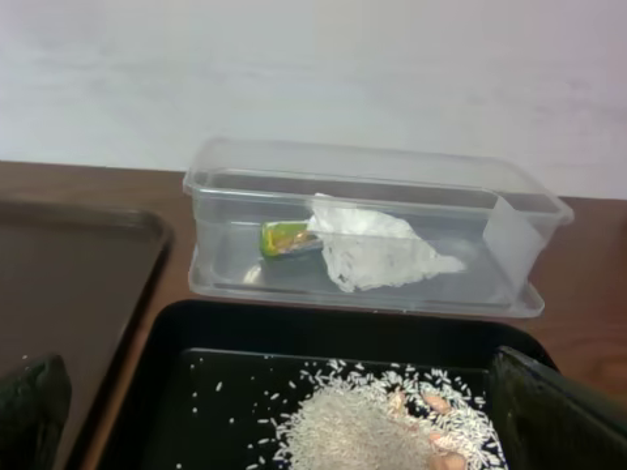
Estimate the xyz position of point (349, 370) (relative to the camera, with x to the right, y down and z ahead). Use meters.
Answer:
(0.026, 0.100, 0.319)

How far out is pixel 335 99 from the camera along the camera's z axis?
0.565 meters

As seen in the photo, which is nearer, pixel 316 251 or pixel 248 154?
pixel 316 251

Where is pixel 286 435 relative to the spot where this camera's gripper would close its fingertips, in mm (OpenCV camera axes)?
(-7, 91, 171)

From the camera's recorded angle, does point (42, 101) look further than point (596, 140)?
No

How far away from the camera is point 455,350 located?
0.327 metres

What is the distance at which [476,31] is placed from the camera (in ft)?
1.752

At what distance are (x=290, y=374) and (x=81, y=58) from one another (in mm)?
478

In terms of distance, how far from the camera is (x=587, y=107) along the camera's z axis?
0.596m

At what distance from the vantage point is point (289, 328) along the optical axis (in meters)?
0.314

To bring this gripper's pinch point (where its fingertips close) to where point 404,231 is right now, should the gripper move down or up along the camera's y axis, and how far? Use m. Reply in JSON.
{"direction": "up", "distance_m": 0.037}

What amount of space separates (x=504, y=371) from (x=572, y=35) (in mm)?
596

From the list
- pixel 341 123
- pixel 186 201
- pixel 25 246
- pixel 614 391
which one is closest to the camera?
pixel 614 391

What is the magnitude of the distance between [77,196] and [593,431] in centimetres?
55.9

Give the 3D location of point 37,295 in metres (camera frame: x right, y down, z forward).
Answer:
(-0.238, 0.053, 0.341)

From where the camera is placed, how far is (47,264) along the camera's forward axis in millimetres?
380

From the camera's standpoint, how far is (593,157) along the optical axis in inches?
25.06

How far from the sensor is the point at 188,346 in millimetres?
311

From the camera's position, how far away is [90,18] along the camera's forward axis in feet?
1.609

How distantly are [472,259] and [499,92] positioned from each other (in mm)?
263

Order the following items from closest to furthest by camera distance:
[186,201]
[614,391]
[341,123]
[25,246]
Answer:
1. [614,391]
2. [25,246]
3. [186,201]
4. [341,123]

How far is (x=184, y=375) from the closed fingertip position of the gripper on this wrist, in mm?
225

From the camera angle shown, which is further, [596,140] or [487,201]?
[596,140]

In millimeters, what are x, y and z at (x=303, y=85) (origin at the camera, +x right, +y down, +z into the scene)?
(-14, -195, 553)

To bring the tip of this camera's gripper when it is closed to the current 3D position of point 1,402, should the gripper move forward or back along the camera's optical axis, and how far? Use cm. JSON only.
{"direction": "back", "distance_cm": 2.6}

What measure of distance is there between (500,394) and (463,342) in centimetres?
24.9

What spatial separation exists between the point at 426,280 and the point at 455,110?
0.923 feet
